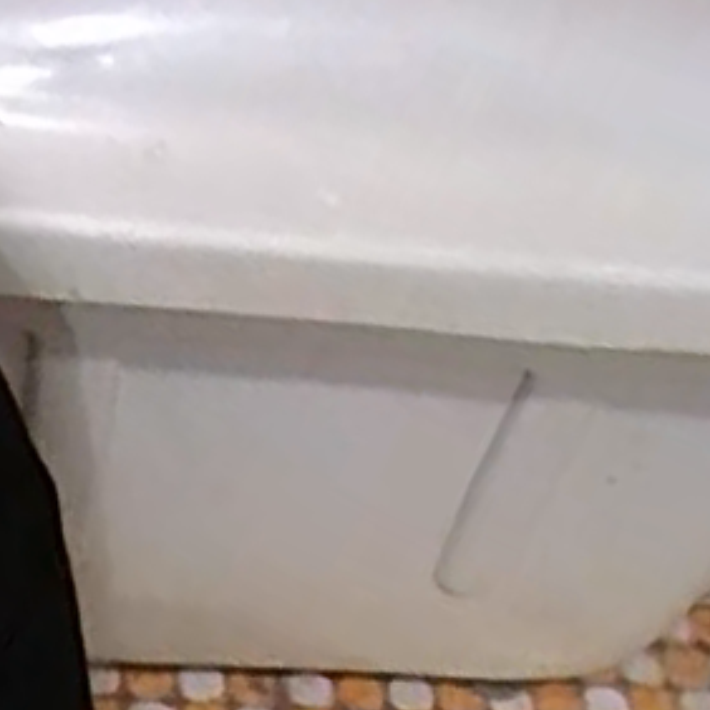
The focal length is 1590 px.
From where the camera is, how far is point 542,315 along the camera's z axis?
1.835 feet

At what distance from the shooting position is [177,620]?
812 mm

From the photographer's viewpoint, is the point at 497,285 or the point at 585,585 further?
the point at 585,585

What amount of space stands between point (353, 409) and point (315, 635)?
7.35 inches

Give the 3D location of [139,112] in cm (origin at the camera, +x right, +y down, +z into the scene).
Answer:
(-7.4, -8.4, 54.1)

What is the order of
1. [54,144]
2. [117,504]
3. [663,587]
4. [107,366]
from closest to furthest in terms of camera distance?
[54,144]
[107,366]
[117,504]
[663,587]

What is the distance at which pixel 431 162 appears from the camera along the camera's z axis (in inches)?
21.67

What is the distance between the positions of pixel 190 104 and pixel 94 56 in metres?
0.04

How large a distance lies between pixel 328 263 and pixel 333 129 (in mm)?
48

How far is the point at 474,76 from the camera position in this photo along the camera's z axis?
0.56 metres

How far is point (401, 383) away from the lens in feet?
2.23

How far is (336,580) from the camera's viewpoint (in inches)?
31.39

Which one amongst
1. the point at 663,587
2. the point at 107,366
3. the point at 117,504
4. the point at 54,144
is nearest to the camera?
the point at 54,144

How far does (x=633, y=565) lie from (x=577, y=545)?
1.17 inches

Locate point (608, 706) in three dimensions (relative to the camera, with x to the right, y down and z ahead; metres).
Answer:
(0.149, 0.207, 0.982)

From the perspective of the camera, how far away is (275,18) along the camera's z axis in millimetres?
558

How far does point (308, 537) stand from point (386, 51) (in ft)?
0.94

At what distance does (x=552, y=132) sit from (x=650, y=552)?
283 mm

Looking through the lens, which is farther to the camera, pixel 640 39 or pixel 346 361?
pixel 346 361

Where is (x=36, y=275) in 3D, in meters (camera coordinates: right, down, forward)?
(-0.108, -0.027, 0.532)

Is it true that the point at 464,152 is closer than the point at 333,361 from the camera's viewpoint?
Yes

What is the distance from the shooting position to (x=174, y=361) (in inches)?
25.92

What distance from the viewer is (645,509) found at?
2.453 feet
